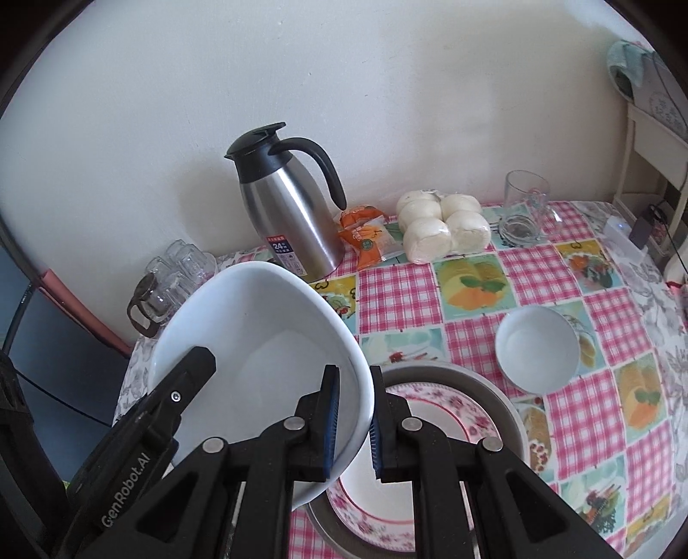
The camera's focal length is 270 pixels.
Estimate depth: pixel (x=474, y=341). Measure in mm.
331 mm
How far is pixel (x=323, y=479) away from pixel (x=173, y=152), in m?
0.639 m
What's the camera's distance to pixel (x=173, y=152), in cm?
41.3 cm
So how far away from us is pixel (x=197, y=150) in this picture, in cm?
42.1 cm
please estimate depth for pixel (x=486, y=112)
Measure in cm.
34.9 cm
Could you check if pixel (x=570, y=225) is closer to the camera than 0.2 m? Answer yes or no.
no
